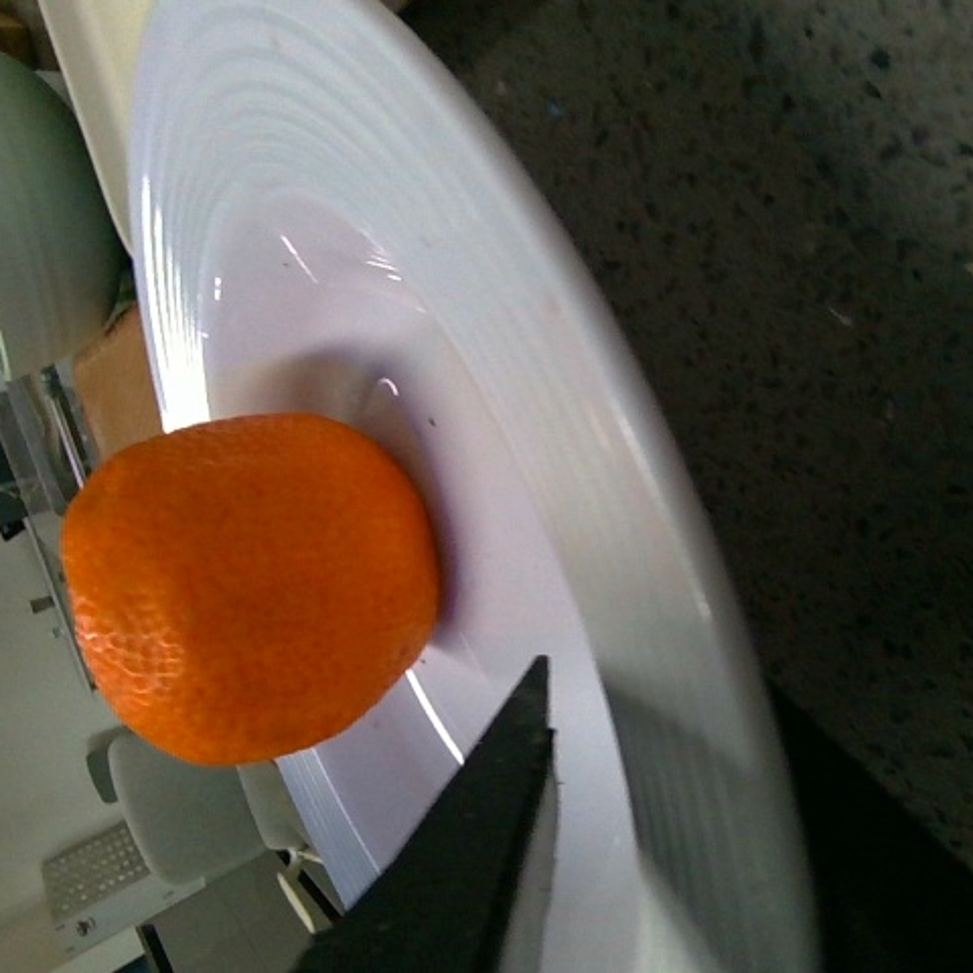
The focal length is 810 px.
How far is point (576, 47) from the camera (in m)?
0.11
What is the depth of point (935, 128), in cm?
7.6
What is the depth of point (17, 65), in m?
0.29
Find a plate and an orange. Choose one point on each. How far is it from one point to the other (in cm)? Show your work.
Plate: at (515, 406), depth ≈ 7.1 cm
Orange: at (250, 582), depth ≈ 13.1 cm
Difference in the image plane ≈ 5.1 cm
Depth difference = 13.1 − 7.1 = 6.0 cm
Total distance = √(difference in the image plane² + depth difference²) = √(5.1² + 6.0²) = 7.9 cm
